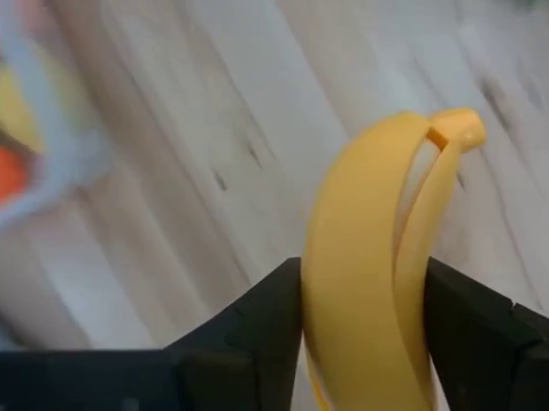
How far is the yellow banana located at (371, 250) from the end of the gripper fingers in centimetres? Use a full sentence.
Distance from the claw tips to the yellow banana located at (371, 250) is estimated at 2.9 centimetres.
